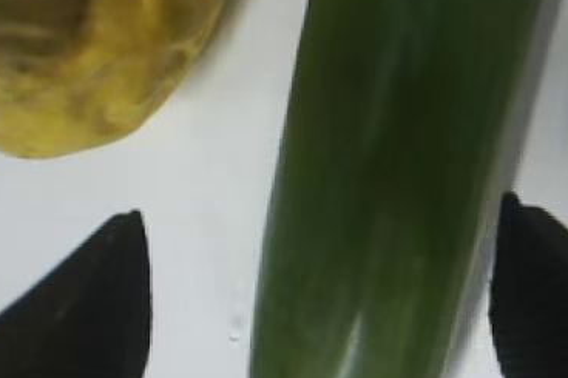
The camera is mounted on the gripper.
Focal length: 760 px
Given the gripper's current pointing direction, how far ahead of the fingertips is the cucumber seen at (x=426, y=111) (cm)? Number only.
1.7
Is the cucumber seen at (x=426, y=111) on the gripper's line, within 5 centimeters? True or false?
True
